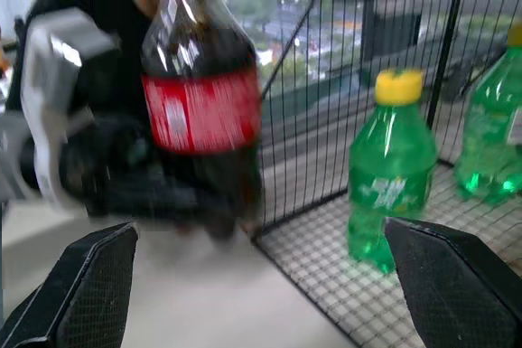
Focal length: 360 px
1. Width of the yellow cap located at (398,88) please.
31 mm
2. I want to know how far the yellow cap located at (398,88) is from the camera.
230 mm
